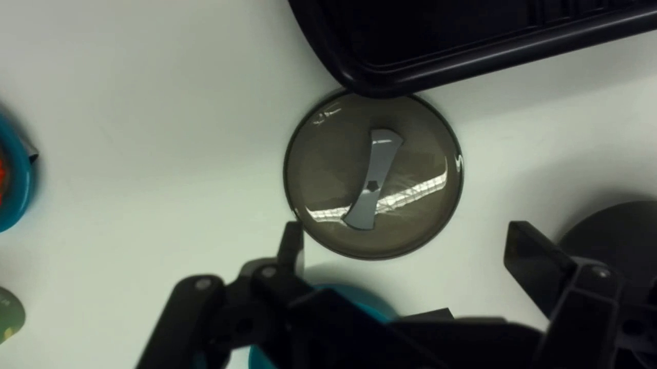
Figure out the depth difference between the grey handle at pixel (378, 168) and the closer spot at (340, 59)
(a) 3.9 cm
(b) 18.6 cm
(c) 8.5 cm
Answer:
a
Figure out the depth difference between the spot at (200, 109) and the closer spot at (178, 336)
(a) 10.2 cm
(b) 14.8 cm
Answer:
b
How far apart are the spot at (43, 93) and the grey handle at pixel (378, 168) in real space, point to point?
(a) 31.2 cm
(b) 21.8 cm
Answer:
b
How far is the spot at (425, 209) from me, looking through this camera?
(a) 24.4 cm
(b) 104.4 cm
(c) 64.3 cm
(d) 39.6 cm
Answer:
a
